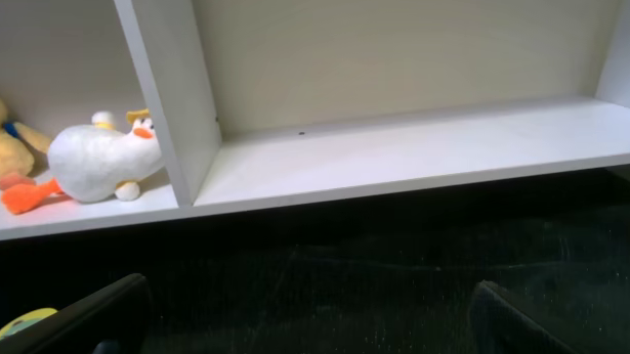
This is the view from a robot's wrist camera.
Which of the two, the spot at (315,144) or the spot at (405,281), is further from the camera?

the spot at (315,144)

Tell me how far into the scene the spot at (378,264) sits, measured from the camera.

around 13.6 in

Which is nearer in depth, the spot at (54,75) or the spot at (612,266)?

the spot at (612,266)

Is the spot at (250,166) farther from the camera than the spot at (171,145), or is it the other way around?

the spot at (250,166)

